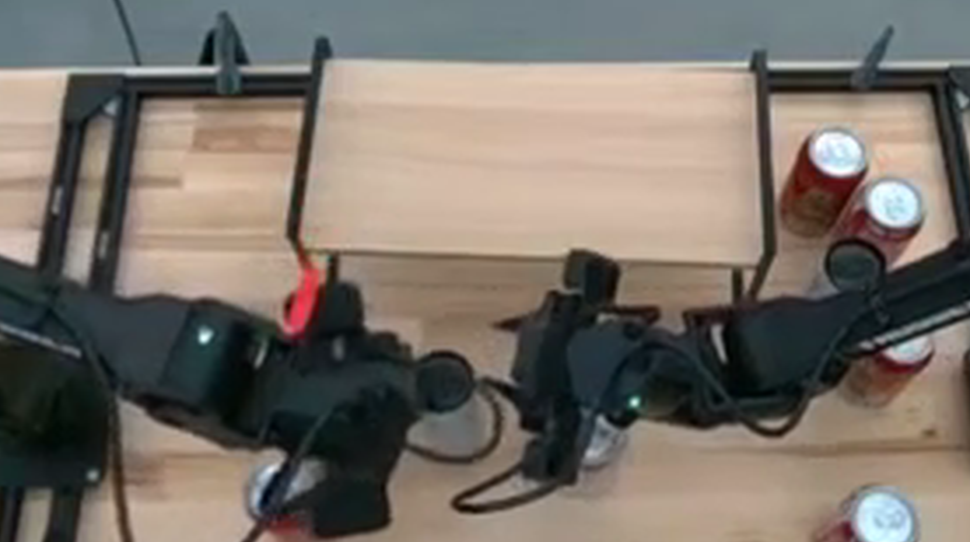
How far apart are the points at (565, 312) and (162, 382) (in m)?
0.322
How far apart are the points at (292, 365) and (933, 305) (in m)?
0.406
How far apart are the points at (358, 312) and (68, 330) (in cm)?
23.1
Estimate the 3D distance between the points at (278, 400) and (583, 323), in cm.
26.8
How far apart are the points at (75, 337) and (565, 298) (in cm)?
36.5
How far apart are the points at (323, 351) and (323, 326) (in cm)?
1.9
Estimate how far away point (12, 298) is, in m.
0.658
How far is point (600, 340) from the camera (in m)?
0.749
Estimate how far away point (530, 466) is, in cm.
84.2
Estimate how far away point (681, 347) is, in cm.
74.5
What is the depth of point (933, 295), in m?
0.702
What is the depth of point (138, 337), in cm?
66.9
